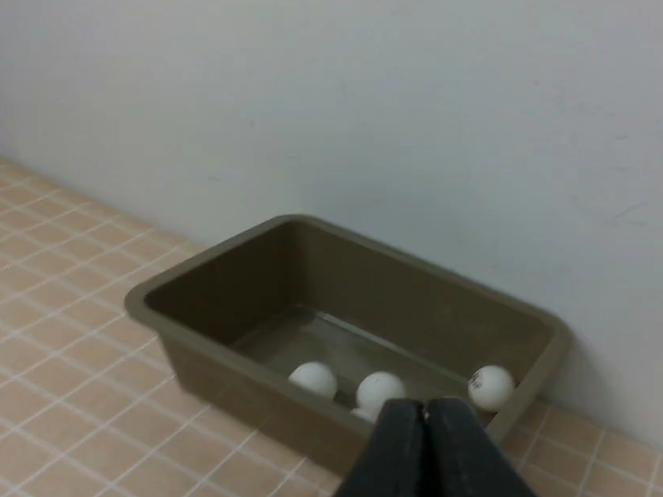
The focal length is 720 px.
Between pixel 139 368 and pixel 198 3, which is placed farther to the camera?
pixel 198 3

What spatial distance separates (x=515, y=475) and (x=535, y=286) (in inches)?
21.23

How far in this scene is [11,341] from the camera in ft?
2.141

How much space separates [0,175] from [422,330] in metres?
0.577

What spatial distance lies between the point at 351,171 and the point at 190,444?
0.278 meters

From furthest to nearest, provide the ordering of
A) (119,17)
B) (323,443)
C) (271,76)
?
(119,17) > (271,76) > (323,443)

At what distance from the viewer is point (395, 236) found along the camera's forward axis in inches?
26.47

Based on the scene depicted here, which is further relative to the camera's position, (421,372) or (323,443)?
(421,372)

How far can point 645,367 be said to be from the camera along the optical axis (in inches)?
22.54

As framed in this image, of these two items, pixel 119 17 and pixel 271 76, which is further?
pixel 119 17

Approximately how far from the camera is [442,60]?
0.577 metres

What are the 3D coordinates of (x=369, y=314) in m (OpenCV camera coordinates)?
(0.036, 0.063, 0.690)

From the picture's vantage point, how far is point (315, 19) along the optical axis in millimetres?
632

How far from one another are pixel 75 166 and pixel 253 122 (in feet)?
0.976

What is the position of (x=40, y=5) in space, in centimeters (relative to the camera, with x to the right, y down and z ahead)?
(-31.2, -26.2, 82.6)

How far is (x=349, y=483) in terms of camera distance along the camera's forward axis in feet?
0.286

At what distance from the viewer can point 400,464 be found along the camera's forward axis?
0.298 feet

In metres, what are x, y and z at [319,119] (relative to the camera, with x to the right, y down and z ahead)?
(-0.011, -0.119, 0.671)

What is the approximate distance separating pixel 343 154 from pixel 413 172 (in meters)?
0.074

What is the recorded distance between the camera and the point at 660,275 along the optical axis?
0.537 m

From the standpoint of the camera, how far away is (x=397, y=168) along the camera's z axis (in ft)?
2.106

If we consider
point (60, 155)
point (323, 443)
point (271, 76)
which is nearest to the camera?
point (323, 443)

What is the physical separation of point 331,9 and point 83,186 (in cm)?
43.8
